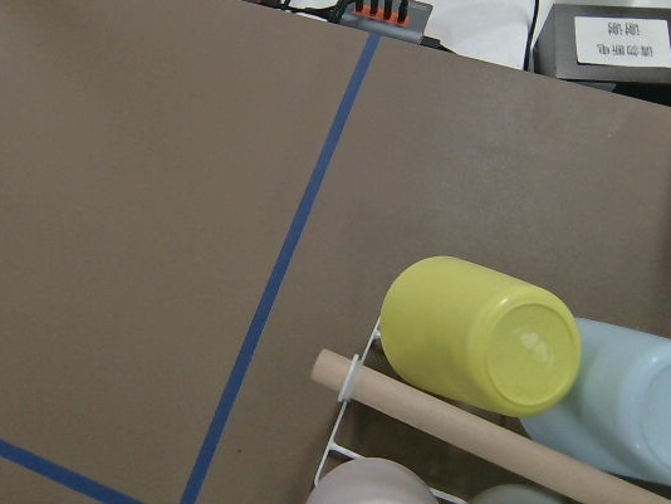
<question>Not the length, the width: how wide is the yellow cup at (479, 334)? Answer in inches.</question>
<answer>2.4 in</answer>
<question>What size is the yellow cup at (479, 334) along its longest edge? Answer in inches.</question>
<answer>4.0 in</answer>
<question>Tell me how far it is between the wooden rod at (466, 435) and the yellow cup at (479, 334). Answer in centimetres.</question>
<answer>4.1 cm</answer>
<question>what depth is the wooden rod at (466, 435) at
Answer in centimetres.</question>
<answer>22.2 cm</answer>
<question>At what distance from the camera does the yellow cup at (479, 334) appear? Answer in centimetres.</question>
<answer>24.4 cm</answer>
